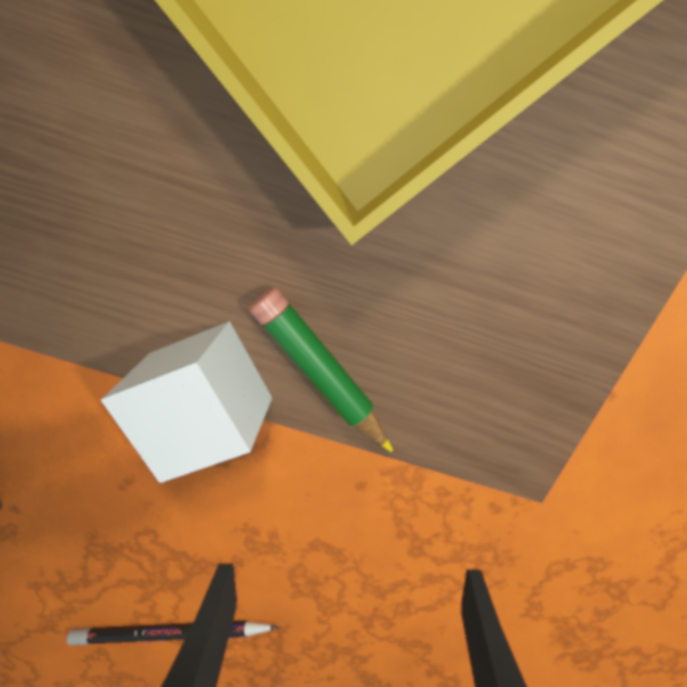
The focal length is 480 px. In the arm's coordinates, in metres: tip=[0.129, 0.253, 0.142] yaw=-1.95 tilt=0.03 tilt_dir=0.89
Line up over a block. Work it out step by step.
Block: pixel (192, 402)
Spot straight below the gripper: (362, 394)
Offset right in the image ≈ -0.066 m
Offset up in the image ≈ 0.014 m
Image right, in the arm's axes = (cos(yaw), sin(yaw)) = (cos(-1.95), sin(-1.95)) = (-0.370, -0.929)
Image up, in the arm's axes = (-sin(yaw), cos(yaw)) = (0.929, -0.370)
Move = offset right * image right + offset up * image up = -0.066 * (-0.370, -0.929) + 0.014 * (0.929, -0.370) = (0.037, 0.056) m
Goal = tip + move = (0.129, 0.253) + (0.037, 0.056) = (0.166, 0.309) m
Length of the move = sqrt(0.037^2 + 0.056^2) = 0.067 m
Lined up before moving (within 0.02 m)? 0.067 >= 0.02, so no
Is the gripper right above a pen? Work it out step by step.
Pen: pixel (153, 632)
Spot straight below the gripper: (362, 394)
Offset right in the image ≈ -0.124 m
Offset up in the image ≈ -0.174 m
Image right, in the arm's axes = (cos(yaw), sin(yaw)) = (cos(-1.95), sin(-1.95)) = (-0.370, -0.929)
Image up, in the arm's axes = (-sin(yaw), cos(yaw)) = (0.929, -0.370)
Move = offset right * image right + offset up * image up = -0.124 * (-0.370, -0.929) + (-0.174) * (0.929, -0.370) = (-0.116, 0.180) m
Goal = tip + move = (0.129, 0.253) + (-0.116, 0.180) = (0.013, 0.433) m
Length of the move = sqrt((-0.116)^2 + 0.180^2) = 0.214 m
Lined up (within 0.02 m)? 0.214 >= 0.02, so no
